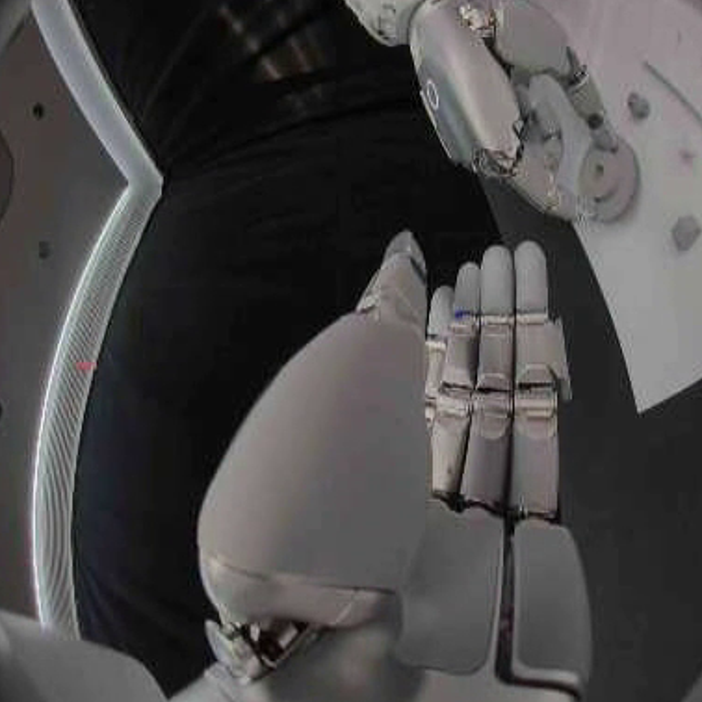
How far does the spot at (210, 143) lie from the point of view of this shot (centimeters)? 124.8
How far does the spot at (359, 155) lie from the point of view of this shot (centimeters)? 106.9
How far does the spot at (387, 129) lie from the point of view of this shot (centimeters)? 112.2
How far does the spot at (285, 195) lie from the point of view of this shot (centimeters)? 104.8
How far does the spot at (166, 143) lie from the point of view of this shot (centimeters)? 118.7
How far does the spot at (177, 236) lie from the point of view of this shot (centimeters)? 111.0
